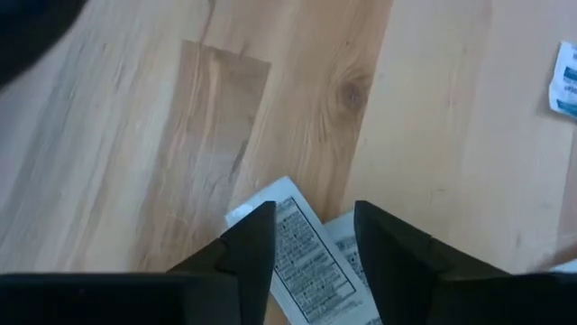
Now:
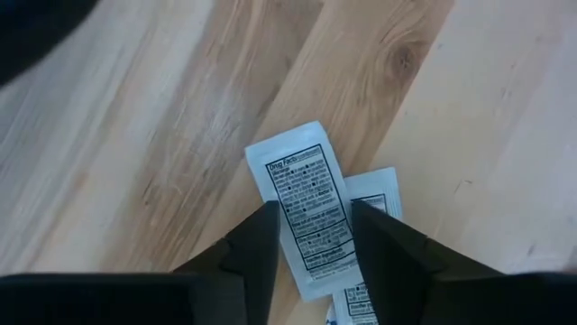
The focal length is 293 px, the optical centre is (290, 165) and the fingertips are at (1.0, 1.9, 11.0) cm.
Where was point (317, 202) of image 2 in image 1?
[302, 252]
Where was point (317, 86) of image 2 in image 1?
[280, 134]
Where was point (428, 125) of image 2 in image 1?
[388, 147]
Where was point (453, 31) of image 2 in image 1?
[388, 61]
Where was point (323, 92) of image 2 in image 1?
[286, 140]
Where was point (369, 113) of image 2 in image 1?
[332, 148]
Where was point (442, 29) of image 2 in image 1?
[378, 60]
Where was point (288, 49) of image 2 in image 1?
[247, 108]
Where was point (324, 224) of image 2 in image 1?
[314, 271]
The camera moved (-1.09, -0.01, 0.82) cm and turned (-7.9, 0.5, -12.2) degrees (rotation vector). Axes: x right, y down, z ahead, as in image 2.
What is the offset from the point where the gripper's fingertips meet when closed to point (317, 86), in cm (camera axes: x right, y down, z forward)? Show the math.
In image 1: (280, 134)
Lens distortion: small
Without the rotation = (280, 134) rotated by (7.9, -0.5, 12.2) degrees = (288, 91)
Disparity in x = 288 - 317 = -29 px
Pixels from centre = 288 - 290 = -2 px
Depth = (focal length × move right - pixels from centre × move ahead) / disparity = (293 × (-1.09) - (-2) × 0.82) / (-29) = (-319.37 - (-1.64)) / (-29) = -317.73 / (-29) = 11.0 cm
Right of the camera = (x - centre x) × depth / focal length = (317 - 290) × 11.0 / 293 = 1.0 cm
Down from the camera = (y - centre y) × depth / focal length = (86 - 165) × 11.0 / 293 = -3.0 cm
From the fingertips = (right, down, depth) - fingertips = (1.0, -3.0, 11.0) - (1.0, 1.9, 11.0) = (0.0, -4.9, 0.0) cm
Between the fingers? no
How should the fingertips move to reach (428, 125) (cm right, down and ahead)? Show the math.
In image 1: (388, 147)
Lens distortion: small
Without the rotation = (388, 147) rotated by (7.9, -0.5, 12.2) degrees = (392, 128)
Disparity in x = 392 - 428 = -36 px
Pixels from centre = 392 - 290 = 102 px
Depth = (focal length × move right - pixels from centre × move ahead) / disparity = (293 × (-1.09) - 102 × 0.82) / (-36) = (-319.37 - 83.64) / (-36) = -403.01 / (-36) = 11.2 cm
Right of the camera = (x - centre x) × depth / focal length = (428 - 290) × 11.2 / 293 = 5.3 cm
Down from the camera = (y - centre y) × depth / focal length = (125 - 165) × 11.2 / 293 = -1.5 cm
From the fingertips = (right, down, depth) - fingertips = (5.3, -1.5, 11.2) - (1.0, 1.9, 11.0) = (4.3, -3.4, 0.2) cm
Between the fingers? no
